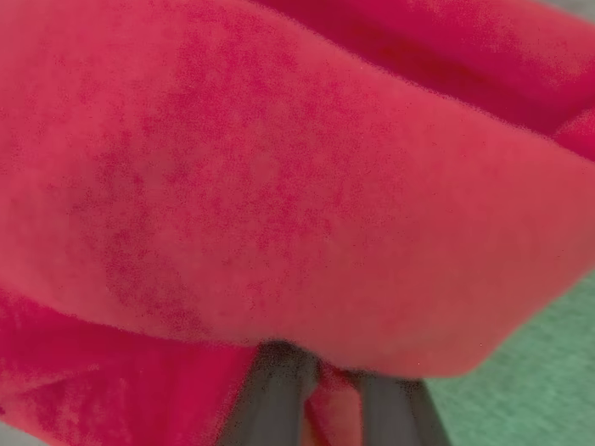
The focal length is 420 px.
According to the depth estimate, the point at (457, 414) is 0.103 meters from the camera.
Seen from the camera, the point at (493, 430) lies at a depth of 0.102 meters.
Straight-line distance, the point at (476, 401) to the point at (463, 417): 0.006 meters.
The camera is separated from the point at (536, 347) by 0.095 meters.
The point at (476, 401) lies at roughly 0.101 meters from the camera.
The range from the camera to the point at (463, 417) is 0.103 meters.
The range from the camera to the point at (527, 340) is 0.095 meters.
